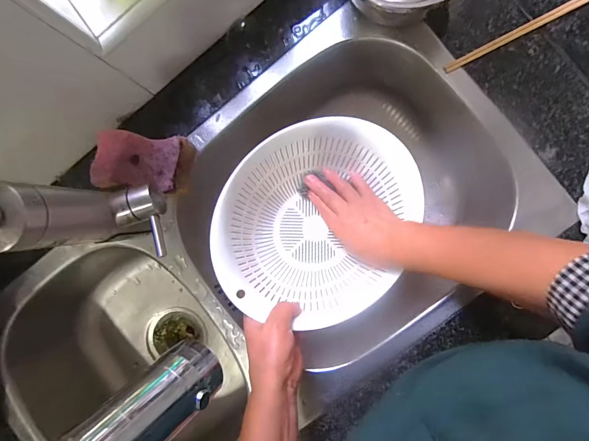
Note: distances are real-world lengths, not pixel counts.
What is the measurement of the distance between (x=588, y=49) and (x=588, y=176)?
0.158m

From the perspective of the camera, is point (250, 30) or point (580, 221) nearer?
point (580, 221)

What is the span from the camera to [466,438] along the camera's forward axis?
0.232m

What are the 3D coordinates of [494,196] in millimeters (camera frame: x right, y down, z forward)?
(273, -33, 437)

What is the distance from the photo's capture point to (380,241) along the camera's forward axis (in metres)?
0.393

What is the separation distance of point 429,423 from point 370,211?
0.248 m

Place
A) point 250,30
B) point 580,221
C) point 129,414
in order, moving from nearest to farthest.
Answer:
point 129,414 < point 580,221 < point 250,30

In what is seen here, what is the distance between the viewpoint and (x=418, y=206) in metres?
0.434

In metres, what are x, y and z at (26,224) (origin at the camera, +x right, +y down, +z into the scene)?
(-0.203, 0.003, 0.274)

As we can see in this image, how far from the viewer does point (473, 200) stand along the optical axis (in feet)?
1.583

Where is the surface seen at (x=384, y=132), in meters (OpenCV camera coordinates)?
(0.122, -0.118, 0.441)

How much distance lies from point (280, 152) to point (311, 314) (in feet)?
0.727

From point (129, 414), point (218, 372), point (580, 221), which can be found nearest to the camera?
point (129, 414)

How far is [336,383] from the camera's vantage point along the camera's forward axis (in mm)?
439

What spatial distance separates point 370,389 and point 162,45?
517 mm

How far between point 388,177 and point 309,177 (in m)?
0.115

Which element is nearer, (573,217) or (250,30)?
(573,217)

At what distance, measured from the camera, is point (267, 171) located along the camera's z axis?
1.562 feet

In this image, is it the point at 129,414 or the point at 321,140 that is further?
the point at 321,140

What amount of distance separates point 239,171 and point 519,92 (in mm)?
368

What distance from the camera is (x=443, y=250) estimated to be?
0.335 metres

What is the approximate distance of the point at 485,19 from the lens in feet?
1.349

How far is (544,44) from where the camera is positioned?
39.5 cm
